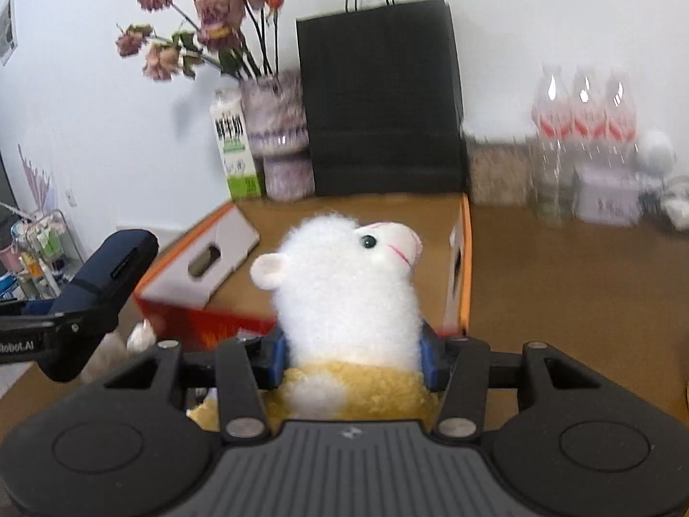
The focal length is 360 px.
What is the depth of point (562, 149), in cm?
47.0
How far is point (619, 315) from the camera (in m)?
0.29
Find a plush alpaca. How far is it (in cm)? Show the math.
Location: (340, 279)
Endpoints: (282, 329), (420, 315)
Size in pixels = √((420 - 282)² + (329 - 315)²) = 139 px
True size ≈ 4.5 cm
Depth = focal length · true size / size in pixels = 360 · 4.5 / 139 = 11.7 cm
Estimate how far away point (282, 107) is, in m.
0.59
